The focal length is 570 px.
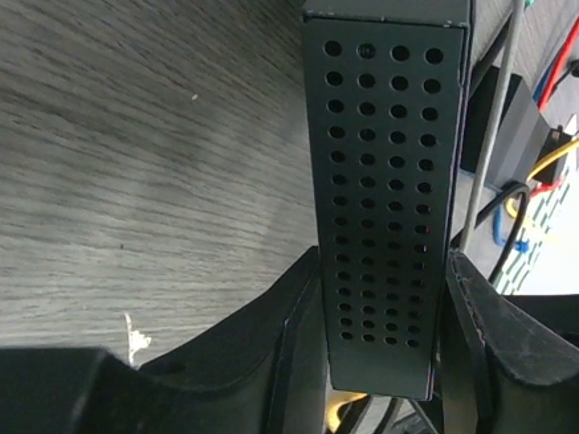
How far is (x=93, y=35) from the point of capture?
0.455 ft

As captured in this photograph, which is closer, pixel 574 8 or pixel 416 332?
pixel 416 332

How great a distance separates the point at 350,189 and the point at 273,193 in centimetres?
11.5

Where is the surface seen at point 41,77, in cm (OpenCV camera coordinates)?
(-5.4, -3.1, 13.5)

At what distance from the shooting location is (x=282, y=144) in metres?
0.214

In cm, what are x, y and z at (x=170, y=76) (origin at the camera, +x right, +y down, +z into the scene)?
(-3.2, -3.9, 16.1)

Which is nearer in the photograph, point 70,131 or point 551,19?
point 70,131

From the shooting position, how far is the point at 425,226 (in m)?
0.108

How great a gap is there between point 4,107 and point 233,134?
7.3 cm

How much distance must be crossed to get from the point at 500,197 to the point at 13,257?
1.061ft

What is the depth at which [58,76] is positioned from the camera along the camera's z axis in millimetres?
137

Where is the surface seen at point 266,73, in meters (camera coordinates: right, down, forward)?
(-0.007, -0.048, 0.190)

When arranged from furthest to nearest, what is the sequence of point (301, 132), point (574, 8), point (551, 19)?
point (574, 8) → point (551, 19) → point (301, 132)

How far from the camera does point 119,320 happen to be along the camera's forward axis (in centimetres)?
18.9

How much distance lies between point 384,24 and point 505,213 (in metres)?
0.513

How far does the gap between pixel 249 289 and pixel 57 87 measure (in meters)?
0.122

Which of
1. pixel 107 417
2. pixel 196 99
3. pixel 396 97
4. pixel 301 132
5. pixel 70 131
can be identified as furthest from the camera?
pixel 301 132

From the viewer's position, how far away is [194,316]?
218 millimetres

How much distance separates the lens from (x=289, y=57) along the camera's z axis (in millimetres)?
195

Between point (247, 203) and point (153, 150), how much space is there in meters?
0.052

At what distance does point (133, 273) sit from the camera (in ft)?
0.602

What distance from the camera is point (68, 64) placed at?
0.138m
